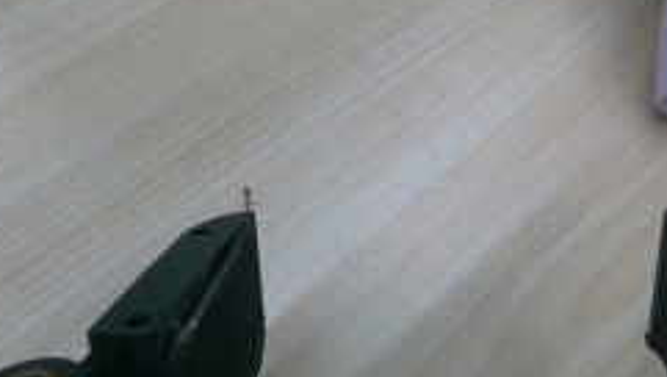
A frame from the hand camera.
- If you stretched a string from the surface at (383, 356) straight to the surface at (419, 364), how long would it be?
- 7 mm
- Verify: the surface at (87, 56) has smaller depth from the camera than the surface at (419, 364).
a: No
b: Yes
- a
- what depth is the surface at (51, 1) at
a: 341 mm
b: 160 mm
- b
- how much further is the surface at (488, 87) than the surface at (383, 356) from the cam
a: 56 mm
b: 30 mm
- b
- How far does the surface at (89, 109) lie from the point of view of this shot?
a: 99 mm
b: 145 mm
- b
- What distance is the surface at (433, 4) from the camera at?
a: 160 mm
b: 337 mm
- a
